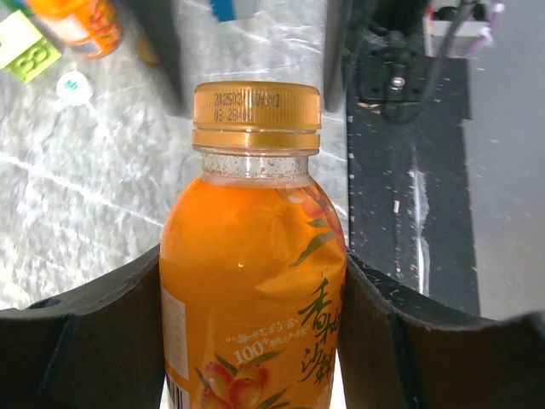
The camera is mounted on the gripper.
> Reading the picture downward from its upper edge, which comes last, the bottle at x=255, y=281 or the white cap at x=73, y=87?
the bottle
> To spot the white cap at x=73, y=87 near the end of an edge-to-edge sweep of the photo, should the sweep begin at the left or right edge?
right
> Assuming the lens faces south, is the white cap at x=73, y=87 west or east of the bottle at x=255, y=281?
east
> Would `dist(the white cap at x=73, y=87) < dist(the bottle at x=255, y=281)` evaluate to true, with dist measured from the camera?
no
